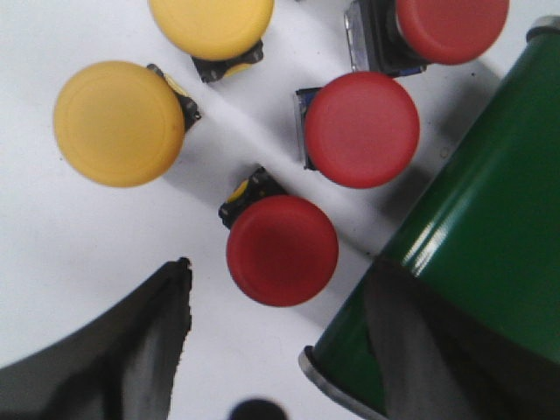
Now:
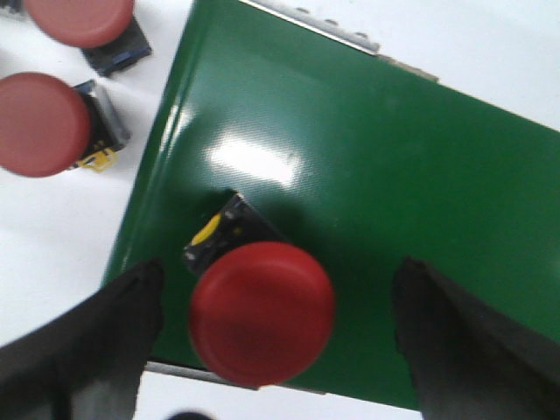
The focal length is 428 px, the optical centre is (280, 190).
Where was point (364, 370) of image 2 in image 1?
out of view
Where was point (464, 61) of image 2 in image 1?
out of view
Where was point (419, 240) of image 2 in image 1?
out of view
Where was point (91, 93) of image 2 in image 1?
hidden
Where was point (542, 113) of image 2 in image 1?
out of view
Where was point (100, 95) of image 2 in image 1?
hidden
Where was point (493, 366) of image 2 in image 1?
on the gripper
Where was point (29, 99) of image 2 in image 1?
[379, 101]
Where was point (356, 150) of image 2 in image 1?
out of view
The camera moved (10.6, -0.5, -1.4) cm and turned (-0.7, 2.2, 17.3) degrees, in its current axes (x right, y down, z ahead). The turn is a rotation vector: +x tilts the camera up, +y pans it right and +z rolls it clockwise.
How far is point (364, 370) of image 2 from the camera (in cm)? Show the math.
Match in image 1: out of view, so can't triangulate
Depth ≈ 20.4 cm
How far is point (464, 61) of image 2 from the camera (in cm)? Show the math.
Match in image 1: out of view, so can't triangulate
Depth ≈ 26.6 cm
